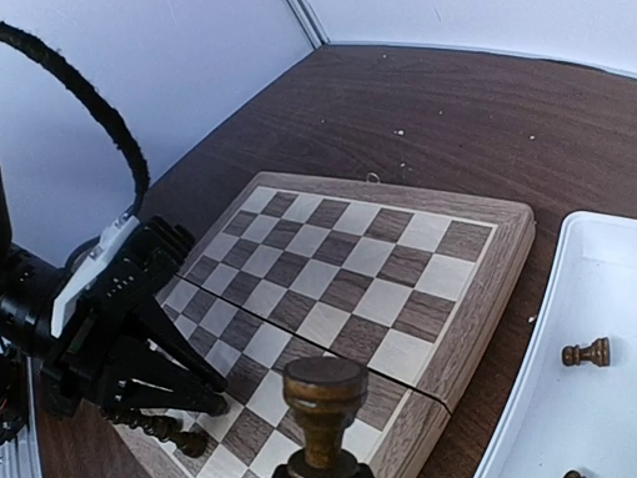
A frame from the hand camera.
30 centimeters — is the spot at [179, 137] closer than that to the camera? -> no
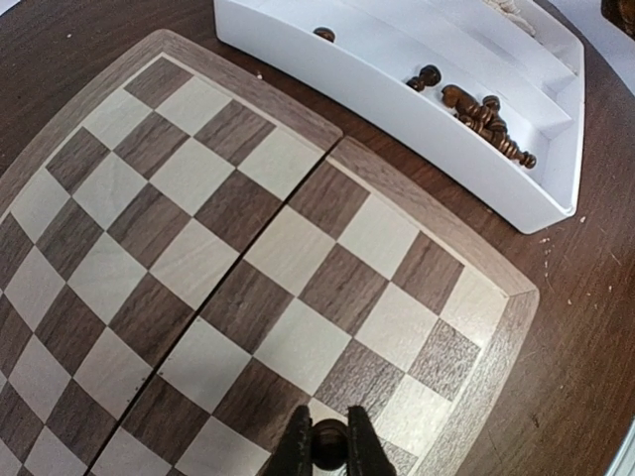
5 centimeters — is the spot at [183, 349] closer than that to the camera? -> no
